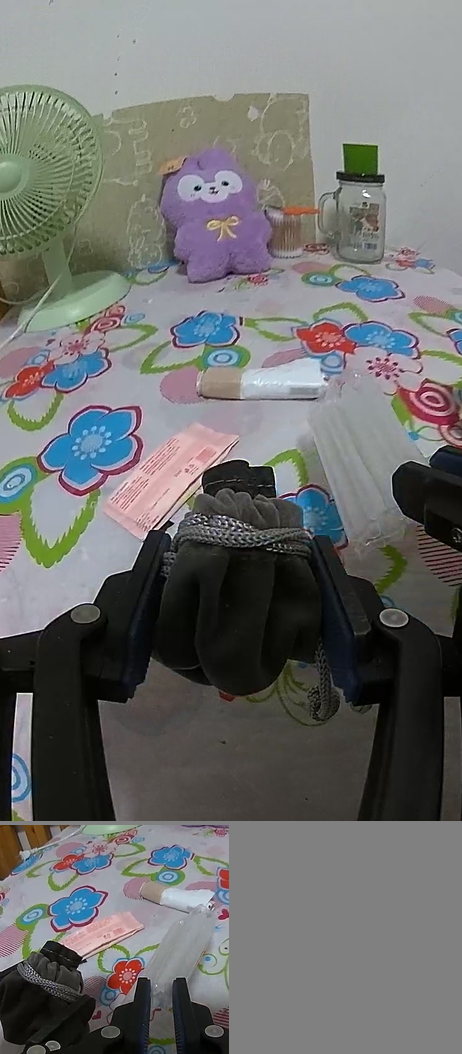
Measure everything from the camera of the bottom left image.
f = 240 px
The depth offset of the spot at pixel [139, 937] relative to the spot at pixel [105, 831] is -240 millimetres.
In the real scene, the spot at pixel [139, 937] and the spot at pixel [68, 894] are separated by 149 millimetres, point to point.
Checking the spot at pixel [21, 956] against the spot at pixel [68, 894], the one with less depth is the spot at pixel [21, 956].
